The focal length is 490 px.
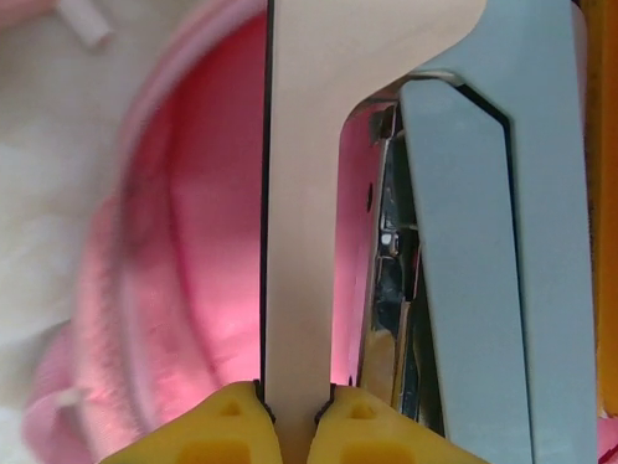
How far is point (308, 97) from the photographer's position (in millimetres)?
77

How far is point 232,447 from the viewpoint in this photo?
0.071 metres

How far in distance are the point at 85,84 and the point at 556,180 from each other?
0.555 feet

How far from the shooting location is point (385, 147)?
0.310ft

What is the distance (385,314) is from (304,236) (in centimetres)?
3.2

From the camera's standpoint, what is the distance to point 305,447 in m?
0.069

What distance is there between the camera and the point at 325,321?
0.080 meters

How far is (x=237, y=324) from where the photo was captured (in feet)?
0.680

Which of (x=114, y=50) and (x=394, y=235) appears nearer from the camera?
(x=394, y=235)

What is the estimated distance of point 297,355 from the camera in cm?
8.0

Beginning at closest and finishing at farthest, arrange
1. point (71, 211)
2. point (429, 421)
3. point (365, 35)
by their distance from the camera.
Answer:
1. point (365, 35)
2. point (429, 421)
3. point (71, 211)

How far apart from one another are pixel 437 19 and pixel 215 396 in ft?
0.241

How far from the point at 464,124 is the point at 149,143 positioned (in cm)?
14.0

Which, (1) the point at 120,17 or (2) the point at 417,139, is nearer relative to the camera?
(2) the point at 417,139

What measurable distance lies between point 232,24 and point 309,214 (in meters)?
0.156

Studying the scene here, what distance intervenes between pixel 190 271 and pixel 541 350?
0.463 feet

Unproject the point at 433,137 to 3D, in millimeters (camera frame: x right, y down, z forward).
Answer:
(22, -17, 89)

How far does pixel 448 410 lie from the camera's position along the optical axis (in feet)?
0.306

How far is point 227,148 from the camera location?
0.206 meters

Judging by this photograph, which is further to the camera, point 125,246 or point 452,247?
point 125,246

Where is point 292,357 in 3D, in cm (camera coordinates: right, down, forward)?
(-0.3, 2.1, 8.0)

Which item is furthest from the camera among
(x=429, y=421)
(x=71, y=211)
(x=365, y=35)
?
(x=71, y=211)

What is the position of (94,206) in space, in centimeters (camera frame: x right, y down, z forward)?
(-8.4, -1.0, 18.8)
